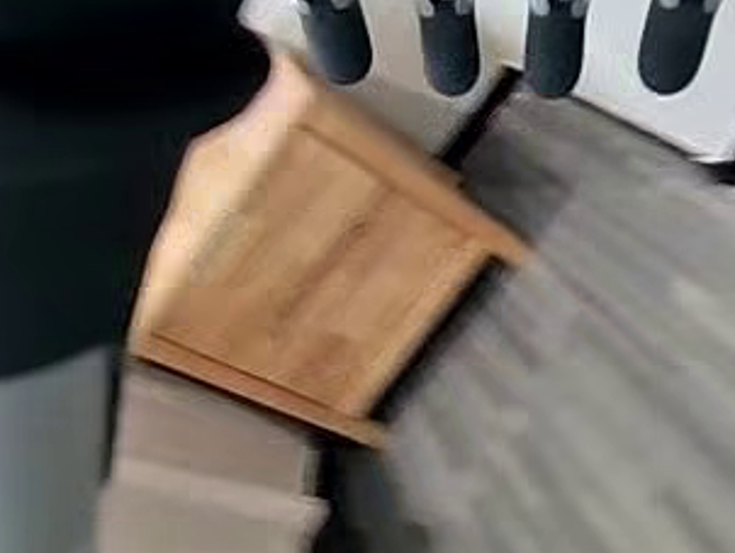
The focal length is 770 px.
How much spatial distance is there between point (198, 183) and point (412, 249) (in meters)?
0.28

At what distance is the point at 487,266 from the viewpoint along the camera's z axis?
1106 mm

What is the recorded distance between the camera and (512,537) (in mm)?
861

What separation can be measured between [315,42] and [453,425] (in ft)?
2.93

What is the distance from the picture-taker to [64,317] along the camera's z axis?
81 mm

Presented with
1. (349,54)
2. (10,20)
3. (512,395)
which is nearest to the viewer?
(10,20)

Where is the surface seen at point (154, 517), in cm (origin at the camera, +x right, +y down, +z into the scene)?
(-19.7, 22.6, 78.6)

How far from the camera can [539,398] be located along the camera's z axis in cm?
91.9

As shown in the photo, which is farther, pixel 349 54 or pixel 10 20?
pixel 349 54

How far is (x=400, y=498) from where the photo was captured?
1.03 meters

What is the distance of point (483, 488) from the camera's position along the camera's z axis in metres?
0.93

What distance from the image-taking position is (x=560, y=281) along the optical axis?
0.98 m

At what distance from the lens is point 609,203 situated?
3.204ft

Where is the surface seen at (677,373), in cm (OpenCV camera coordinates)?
(32.4, 10.2, 78.0)

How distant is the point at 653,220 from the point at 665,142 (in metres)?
0.12

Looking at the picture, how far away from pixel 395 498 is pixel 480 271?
0.33 metres

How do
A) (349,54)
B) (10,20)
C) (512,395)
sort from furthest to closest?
(512,395) → (349,54) → (10,20)

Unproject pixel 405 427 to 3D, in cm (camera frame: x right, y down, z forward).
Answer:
(5.5, 20.8, 109.0)

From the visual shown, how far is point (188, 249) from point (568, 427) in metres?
0.49

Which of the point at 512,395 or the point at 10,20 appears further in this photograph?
the point at 512,395

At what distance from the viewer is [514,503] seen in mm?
877

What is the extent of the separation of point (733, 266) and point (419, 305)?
42.3 cm
